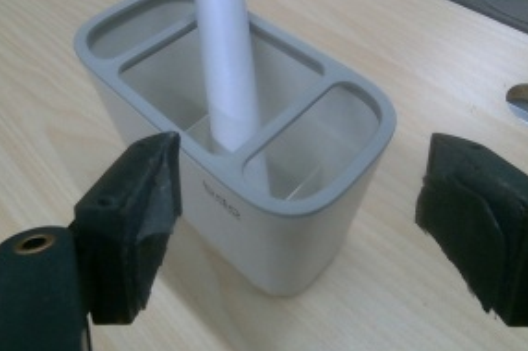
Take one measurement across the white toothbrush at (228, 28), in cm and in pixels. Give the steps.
Actual span: about 2.2 cm
Endpoints: (200, 32), (247, 26)
Span in the image = sqrt((247 - 200)^2 + (32 - 26)^2) = 47 px
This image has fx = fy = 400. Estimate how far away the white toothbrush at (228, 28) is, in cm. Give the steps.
Depth = focal length * actual span / span in the image = 400 * 2.2 / 47 = 18.7 cm
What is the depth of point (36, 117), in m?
0.301
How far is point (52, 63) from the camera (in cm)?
33.5
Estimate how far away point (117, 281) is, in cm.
6.7
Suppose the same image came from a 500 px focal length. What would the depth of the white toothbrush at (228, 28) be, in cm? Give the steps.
Depth = focal length * actual span / span in the image = 500 * 2.2 / 47 = 23.4 cm
